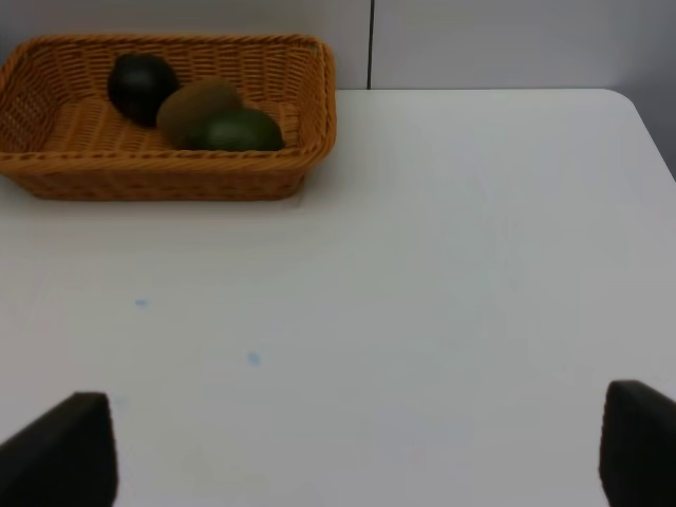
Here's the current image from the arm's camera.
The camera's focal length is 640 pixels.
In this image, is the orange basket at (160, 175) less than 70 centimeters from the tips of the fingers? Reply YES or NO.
YES
